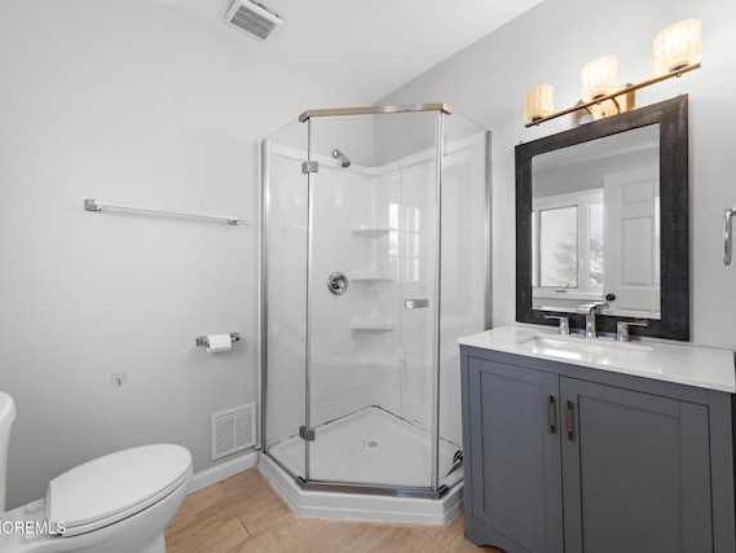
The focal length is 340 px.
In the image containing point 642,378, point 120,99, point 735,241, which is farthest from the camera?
point 120,99

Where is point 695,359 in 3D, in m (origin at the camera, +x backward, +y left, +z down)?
(-1.20, -1.11, 0.28)

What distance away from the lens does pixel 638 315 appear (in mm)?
1476

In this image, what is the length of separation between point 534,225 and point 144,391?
2172mm

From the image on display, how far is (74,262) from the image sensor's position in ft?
4.75

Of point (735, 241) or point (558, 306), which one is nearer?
point (735, 241)

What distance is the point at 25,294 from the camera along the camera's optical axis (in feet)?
4.40

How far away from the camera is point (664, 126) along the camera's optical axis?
1.40 m

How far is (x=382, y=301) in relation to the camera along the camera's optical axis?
79.8 inches

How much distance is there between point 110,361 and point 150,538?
0.80 meters

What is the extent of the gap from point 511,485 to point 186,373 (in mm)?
1651

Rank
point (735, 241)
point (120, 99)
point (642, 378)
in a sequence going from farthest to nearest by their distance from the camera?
point (120, 99) > point (735, 241) > point (642, 378)

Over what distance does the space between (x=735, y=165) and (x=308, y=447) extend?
218cm

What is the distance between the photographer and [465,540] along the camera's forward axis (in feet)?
4.93

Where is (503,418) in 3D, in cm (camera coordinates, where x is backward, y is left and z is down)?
(-139, -54, 58)

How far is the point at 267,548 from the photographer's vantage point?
1421mm

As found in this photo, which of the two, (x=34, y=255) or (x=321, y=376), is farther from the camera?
(x=321, y=376)

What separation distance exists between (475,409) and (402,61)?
2125 mm

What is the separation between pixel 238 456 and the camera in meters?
1.97

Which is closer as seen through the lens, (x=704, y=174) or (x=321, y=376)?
(x=704, y=174)

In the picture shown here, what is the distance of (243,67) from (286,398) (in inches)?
78.9

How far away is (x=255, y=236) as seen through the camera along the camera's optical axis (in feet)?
6.73

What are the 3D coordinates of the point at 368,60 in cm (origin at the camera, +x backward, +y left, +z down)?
(-219, 1, -140)
